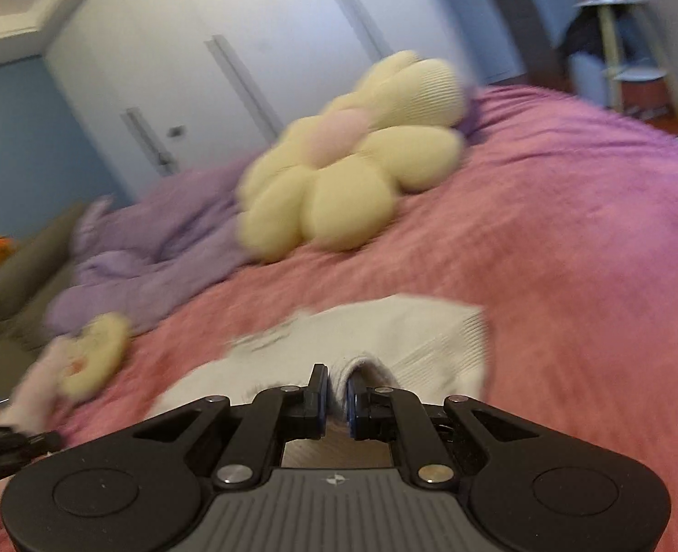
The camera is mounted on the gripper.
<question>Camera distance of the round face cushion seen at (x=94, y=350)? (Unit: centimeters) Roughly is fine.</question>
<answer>Roughly 64 centimeters.</answer>
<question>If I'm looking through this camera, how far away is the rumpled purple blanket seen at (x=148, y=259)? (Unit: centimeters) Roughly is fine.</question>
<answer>Roughly 99 centimeters.</answer>
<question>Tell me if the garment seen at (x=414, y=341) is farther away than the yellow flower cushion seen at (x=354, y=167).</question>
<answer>No.</answer>
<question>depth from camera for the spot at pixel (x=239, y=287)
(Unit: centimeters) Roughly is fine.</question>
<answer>Roughly 61 centimeters.</answer>
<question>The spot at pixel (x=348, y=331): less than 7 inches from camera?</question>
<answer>No.</answer>
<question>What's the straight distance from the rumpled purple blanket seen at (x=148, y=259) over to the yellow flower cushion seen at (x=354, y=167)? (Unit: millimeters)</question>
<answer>Roughly 791 millimeters.</answer>
